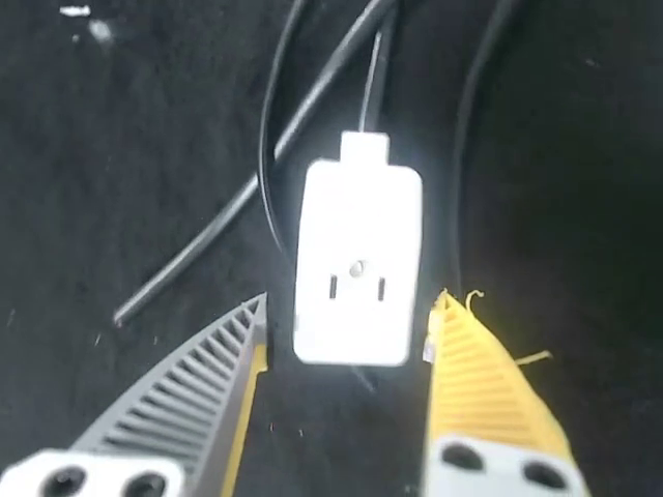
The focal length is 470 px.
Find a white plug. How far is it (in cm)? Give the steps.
Location: (359, 227)
Edge pixels: (352, 363), (366, 134)
Size in the image = sqrt((366 - 352)**2 + (363 - 134)**2) = 229 px
Physical size ~ 5.5 cm
Distance from the camera = focal length * physical size / size in the image = 470 * 5.5 / 229 = 11.3 cm
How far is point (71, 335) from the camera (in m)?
0.152
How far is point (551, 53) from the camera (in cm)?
10.9
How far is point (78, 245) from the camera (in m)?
0.140
